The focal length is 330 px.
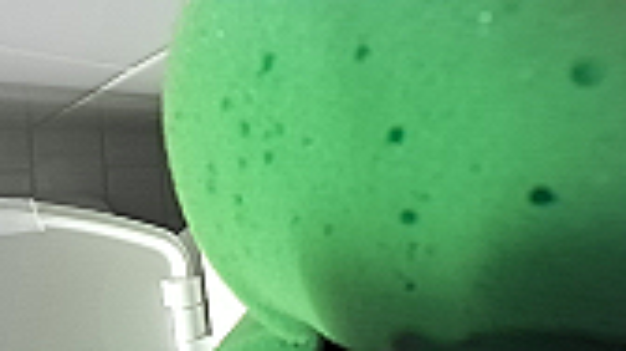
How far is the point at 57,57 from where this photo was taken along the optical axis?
0.28 metres

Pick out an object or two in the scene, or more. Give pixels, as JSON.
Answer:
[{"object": "sponge", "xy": [400, 158]}]
